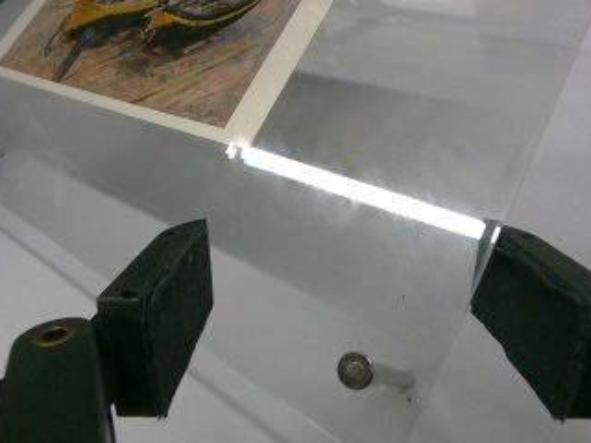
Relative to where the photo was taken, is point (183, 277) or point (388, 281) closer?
point (183, 277)

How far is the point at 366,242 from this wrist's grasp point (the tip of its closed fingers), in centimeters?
6.8

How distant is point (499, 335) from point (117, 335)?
79mm

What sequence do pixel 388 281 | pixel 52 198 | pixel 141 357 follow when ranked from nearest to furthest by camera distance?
pixel 141 357 → pixel 388 281 → pixel 52 198

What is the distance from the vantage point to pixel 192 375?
16.3 cm

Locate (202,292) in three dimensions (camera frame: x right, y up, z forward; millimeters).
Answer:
(-21, -16, 94)

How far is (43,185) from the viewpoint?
0.262 meters

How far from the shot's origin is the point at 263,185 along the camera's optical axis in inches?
8.34

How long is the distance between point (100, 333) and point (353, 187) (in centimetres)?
14.6

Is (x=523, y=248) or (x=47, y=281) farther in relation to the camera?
(x=47, y=281)

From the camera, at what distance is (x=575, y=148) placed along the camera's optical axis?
17.7 centimetres

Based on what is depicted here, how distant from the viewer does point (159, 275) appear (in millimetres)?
74

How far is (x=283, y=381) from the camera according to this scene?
0.499 feet

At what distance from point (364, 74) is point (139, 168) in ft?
0.482

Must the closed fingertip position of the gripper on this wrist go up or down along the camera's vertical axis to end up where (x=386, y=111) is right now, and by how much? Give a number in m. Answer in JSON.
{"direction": "up", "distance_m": 0.066}

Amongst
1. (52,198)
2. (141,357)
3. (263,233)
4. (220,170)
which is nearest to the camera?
(141,357)

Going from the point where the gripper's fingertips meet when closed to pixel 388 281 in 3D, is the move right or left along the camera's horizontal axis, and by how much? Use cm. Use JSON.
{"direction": "right", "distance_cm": 2.6}

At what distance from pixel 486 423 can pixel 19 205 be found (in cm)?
27.8

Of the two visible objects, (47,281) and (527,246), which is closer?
(527,246)

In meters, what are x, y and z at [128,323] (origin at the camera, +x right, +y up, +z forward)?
(-0.028, -0.017, 0.067)

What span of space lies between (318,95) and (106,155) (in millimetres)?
141

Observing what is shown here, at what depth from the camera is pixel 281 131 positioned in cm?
22.9

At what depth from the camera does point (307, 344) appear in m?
0.158

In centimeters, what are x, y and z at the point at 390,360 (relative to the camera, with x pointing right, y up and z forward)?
(3.5, -5.1, 14.7)

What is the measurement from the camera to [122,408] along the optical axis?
0.232ft

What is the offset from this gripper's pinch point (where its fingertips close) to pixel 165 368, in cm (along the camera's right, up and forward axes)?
(-3.6, -2.0, -3.8)

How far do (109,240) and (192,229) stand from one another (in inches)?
5.74
